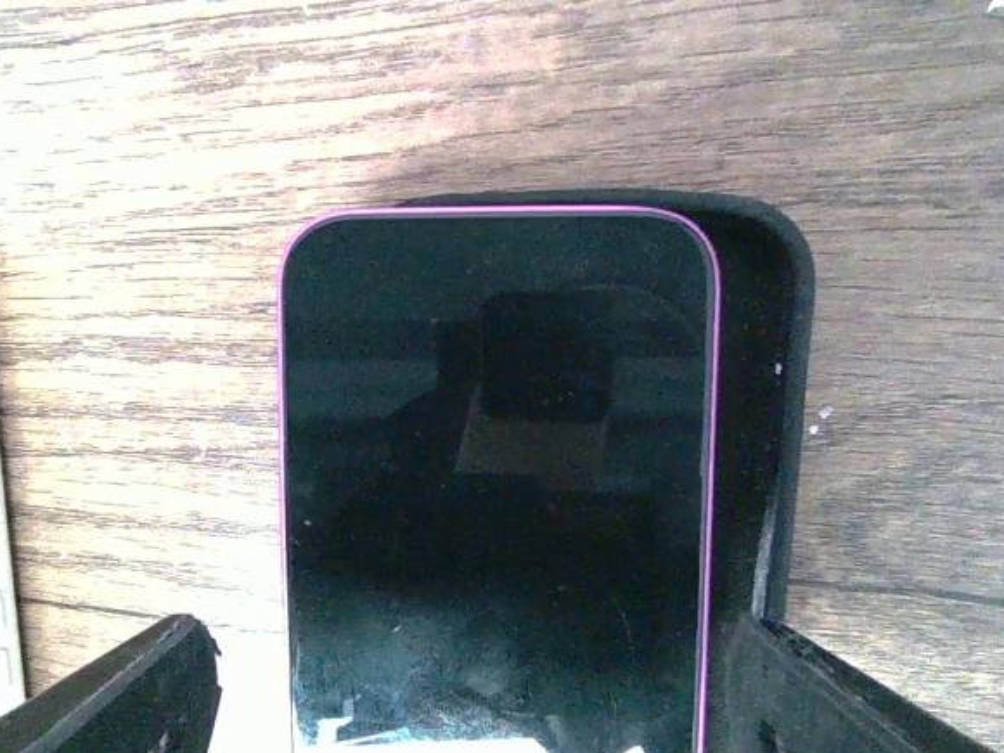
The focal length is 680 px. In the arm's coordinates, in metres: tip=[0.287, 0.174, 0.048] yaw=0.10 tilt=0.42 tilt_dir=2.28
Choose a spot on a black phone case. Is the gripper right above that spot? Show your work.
Black phone case: at (764, 348)
Spot straight below the gripper: (494, 618)
Gap right in the image ≈ 0.041 m
Gap up in the image ≈ 0.043 m
Image right, in the arm's axes = (cos(yaw), sin(yaw)) = (cos(0.10), sin(0.10)) = (0.995, 0.100)
Image up, in the arm's axes = (-sin(yaw), cos(yaw)) = (-0.100, 0.995)
Move = gap right × image right + gap up × image up = 0.041 × (0.995, 0.100) + 0.043 × (-0.100, 0.995) = (0.036, 0.047) m
Goal = tip + move = (0.287, 0.174) + (0.036, 0.047) = (0.323, 0.221) m
Length of the move = √(0.036² + 0.047²) = 0.059 m
Lined up (within 0.02 m)? 0.059 ≥ 0.02, so no
